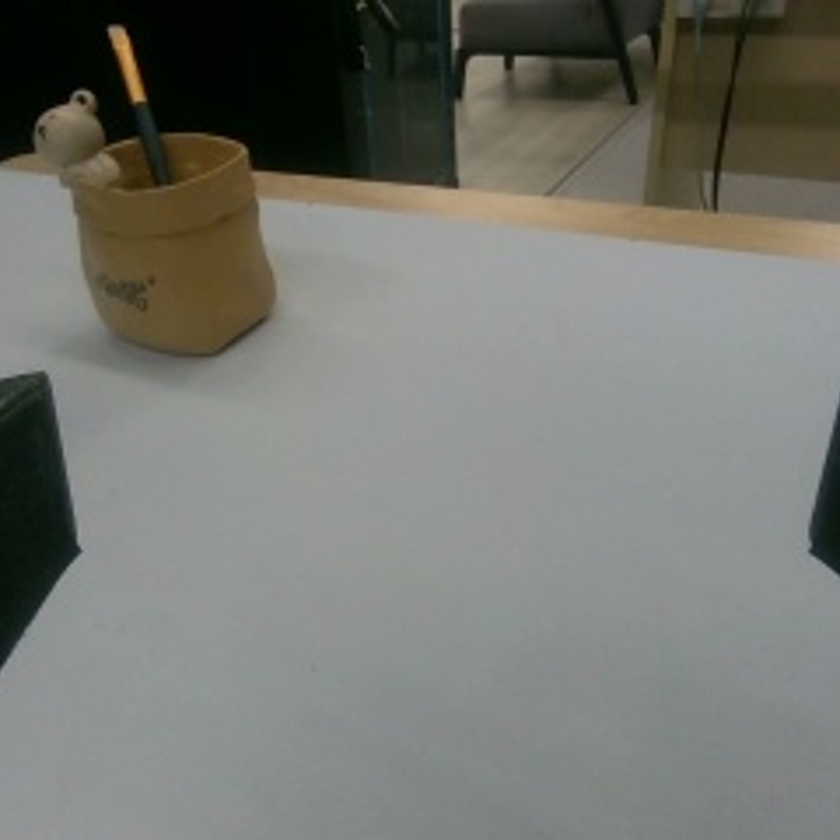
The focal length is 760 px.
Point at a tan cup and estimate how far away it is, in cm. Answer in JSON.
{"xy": [180, 274], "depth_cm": 31.3}
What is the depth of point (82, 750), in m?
0.185
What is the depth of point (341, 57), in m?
1.515
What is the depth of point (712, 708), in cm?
17.7
